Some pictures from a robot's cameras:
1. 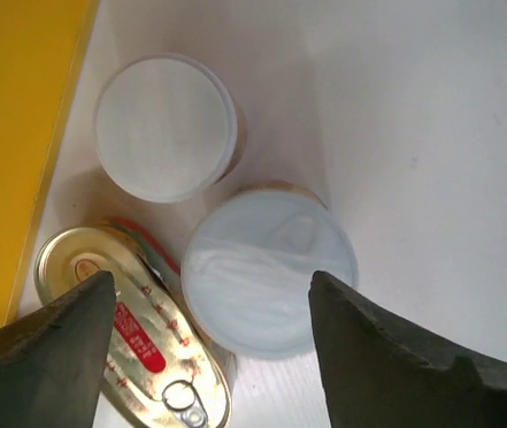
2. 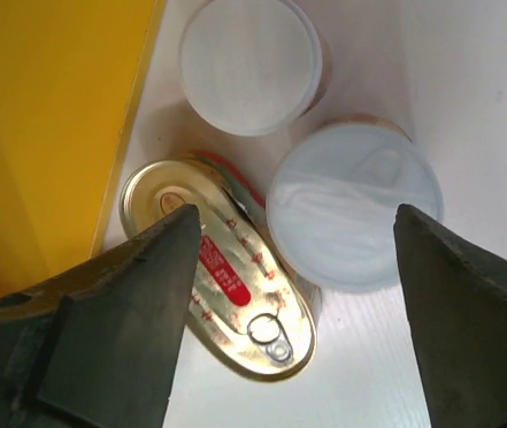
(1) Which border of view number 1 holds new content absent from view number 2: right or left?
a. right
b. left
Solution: a
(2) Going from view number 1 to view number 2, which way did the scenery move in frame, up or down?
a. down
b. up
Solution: b
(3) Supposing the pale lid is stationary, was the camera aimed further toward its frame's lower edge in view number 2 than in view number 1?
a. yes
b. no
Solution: a
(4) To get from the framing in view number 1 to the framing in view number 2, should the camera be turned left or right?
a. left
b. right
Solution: a
